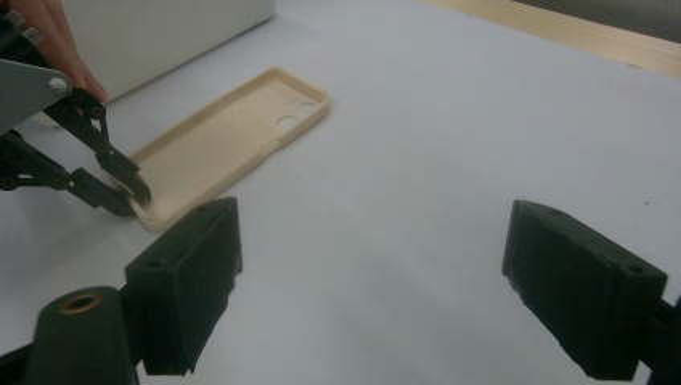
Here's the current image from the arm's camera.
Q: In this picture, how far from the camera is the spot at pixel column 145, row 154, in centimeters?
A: 27.6 centimeters
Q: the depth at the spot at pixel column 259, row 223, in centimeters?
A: 22.7 centimeters
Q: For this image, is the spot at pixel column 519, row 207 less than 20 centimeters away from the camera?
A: Yep
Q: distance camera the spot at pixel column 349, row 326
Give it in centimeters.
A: 18.2 centimeters
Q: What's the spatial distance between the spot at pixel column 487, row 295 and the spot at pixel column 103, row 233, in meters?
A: 0.245 meters
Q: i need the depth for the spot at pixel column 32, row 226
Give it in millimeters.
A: 245 millimeters
